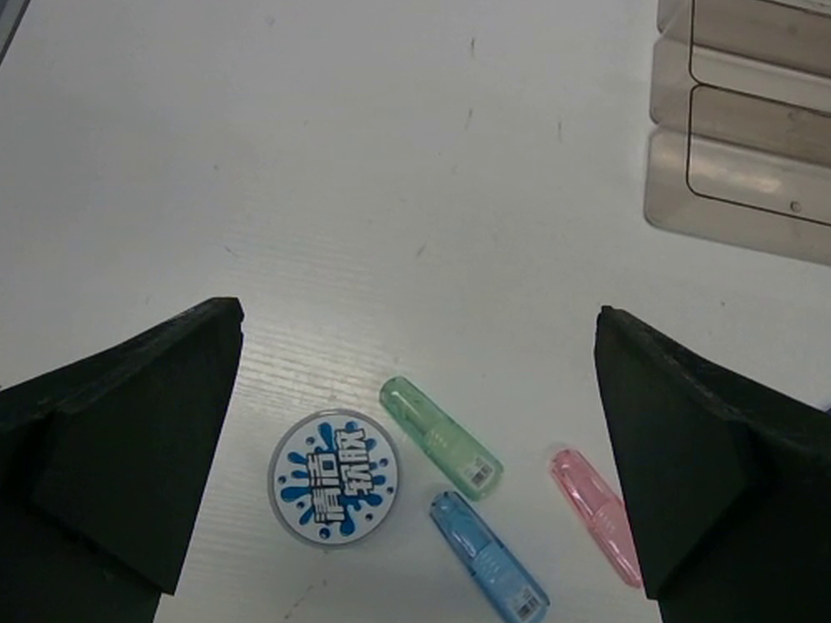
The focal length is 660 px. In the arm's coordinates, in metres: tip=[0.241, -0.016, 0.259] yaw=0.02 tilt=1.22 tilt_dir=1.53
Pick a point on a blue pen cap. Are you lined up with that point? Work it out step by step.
Blue pen cap: pixel (516, 595)
Where the gripper would land if it went straight down: (365, 411)
Gap right in the image: about 0.086 m
Gap up in the image: about -0.099 m
Image right, in the arm's axes = (cos(yaw), sin(yaw)) = (cos(0.02), sin(0.02)) = (1.000, 0.020)
Image up, in the arm's axes = (-sin(yaw), cos(yaw)) = (-0.020, 1.000)
Move = gap right * image right + gap up * image up = 0.086 * (1.000, 0.020) + (-0.099) * (-0.020, 1.000) = (0.088, -0.097) m
Goal = tip + move = (0.241, -0.016) + (0.088, -0.097) = (0.329, -0.113) m
Distance to move = sqrt(0.088^2 + (-0.097)^2) = 0.131 m
Lined up (within 0.02 m)? 0.131 >= 0.02, so no
